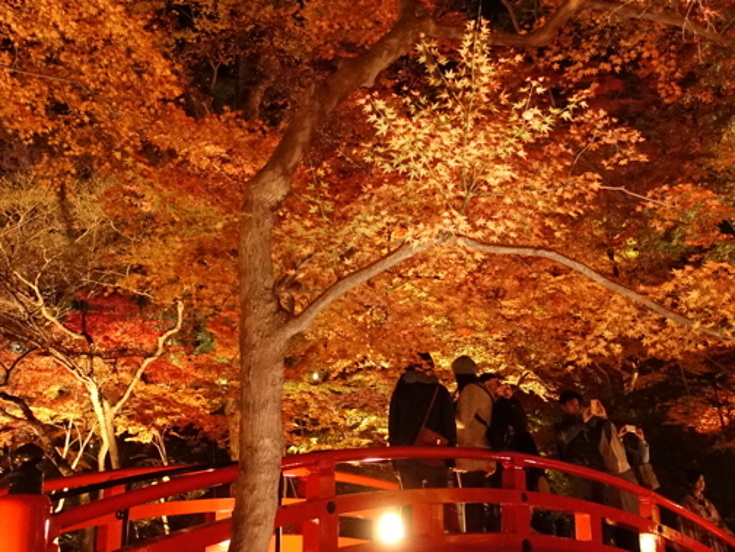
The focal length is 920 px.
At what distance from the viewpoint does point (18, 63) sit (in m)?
10.0

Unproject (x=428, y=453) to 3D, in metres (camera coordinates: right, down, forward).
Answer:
(0.53, 1.56, 8.34)

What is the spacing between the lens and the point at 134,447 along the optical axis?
21926 millimetres

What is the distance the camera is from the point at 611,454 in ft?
35.6

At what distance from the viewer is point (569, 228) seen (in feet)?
54.4

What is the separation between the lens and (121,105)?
1094 centimetres

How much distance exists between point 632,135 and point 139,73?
24.7ft

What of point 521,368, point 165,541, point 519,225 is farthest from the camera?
point 521,368

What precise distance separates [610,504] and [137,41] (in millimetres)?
7754

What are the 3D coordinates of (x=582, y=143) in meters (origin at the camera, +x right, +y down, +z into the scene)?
(4.00, -2.48, 17.16)

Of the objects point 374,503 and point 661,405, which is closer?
point 374,503

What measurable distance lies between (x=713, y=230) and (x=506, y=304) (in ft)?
22.0

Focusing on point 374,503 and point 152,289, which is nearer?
point 374,503

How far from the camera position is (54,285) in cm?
1627

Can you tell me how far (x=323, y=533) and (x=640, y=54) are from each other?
47.1 ft

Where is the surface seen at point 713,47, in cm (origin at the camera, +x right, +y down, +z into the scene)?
(581, -385, 1544)

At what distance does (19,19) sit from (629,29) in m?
12.2

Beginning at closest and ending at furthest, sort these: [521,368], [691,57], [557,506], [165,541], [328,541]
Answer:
[165,541] < [328,541] < [557,506] < [521,368] < [691,57]

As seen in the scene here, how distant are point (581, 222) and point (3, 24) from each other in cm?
1087

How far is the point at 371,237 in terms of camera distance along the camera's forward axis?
11061 mm

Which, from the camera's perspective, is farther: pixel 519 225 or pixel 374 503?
pixel 519 225

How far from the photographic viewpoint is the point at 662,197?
58.4ft

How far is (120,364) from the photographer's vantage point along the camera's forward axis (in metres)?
15.6
